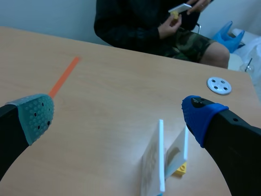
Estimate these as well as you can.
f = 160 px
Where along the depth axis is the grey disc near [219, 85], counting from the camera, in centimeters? 51.4
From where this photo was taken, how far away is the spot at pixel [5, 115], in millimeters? 75
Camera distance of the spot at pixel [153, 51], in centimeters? 78.4
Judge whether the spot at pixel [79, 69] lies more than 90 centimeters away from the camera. No.
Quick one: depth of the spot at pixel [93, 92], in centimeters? 45.8
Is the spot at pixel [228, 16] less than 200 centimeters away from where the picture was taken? Yes.
